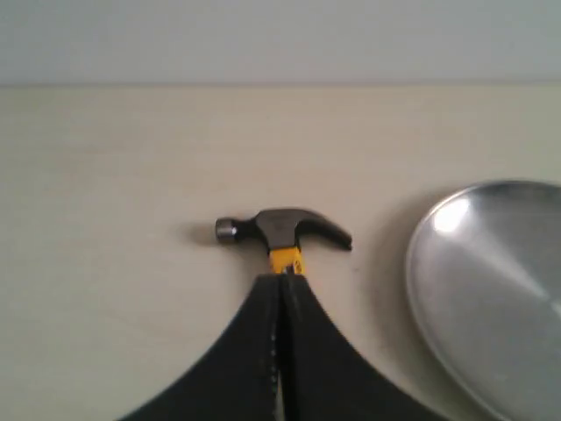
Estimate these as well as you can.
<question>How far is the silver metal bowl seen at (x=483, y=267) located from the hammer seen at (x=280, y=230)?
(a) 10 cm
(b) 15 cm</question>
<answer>b</answer>
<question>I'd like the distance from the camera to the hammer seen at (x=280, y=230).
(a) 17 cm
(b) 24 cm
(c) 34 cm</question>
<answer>c</answer>
